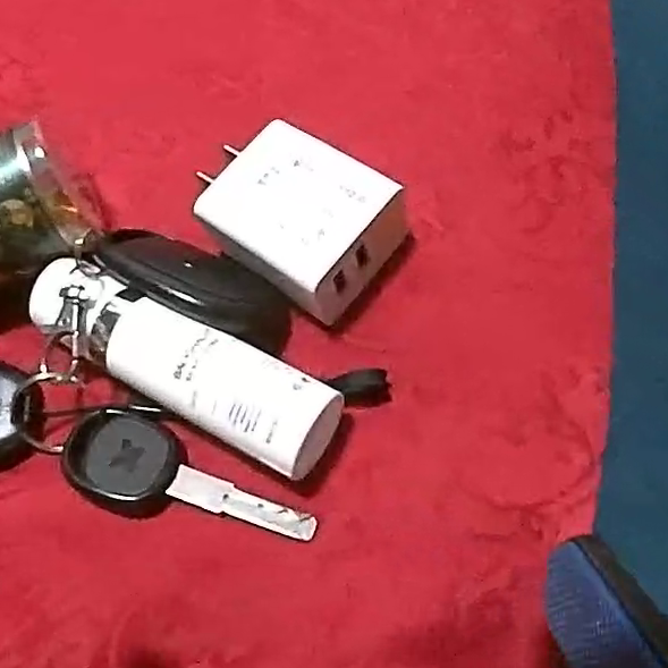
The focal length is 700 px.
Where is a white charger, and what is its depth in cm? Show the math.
Location: (303, 213)
Edges: (231, 159), (380, 268)
Apparent size = √((380 − 231)² + (268 − 159)²) = 185 px
Real size ≈ 5.1 cm
Depth = focal length × real size ÷ apparent size = 700 × 5.1 ÷ 185 = 19.3 cm
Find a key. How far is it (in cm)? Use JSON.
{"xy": [120, 458], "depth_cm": 18.1}
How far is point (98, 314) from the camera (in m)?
0.183
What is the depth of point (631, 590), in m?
0.087
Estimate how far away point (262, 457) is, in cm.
16.7
